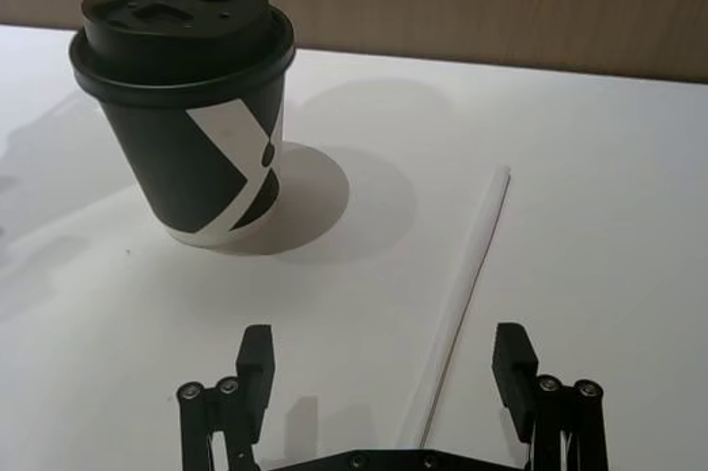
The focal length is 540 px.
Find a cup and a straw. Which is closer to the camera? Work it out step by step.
Cup: at (156, 155), depth ≈ 20.2 cm
Straw: at (459, 296), depth ≈ 23.1 cm
Compare the depths: 20.2 < 23.1
Closer to the camera: cup
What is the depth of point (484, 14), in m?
0.358
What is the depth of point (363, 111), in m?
0.336
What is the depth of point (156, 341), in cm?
21.2
